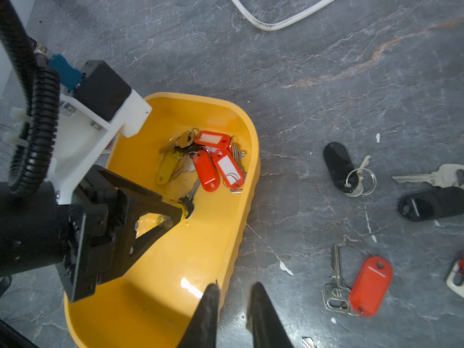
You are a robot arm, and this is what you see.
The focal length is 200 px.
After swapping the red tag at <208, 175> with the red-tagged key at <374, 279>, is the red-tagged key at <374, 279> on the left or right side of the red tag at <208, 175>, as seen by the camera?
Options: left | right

left

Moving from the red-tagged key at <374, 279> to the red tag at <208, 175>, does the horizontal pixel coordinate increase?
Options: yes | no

no

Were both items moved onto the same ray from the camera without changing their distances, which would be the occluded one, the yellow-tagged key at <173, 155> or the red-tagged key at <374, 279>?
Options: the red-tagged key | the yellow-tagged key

the yellow-tagged key

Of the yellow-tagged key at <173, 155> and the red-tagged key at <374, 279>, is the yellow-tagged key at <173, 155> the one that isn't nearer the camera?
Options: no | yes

yes

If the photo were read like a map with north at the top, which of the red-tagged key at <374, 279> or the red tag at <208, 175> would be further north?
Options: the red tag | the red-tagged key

the red tag

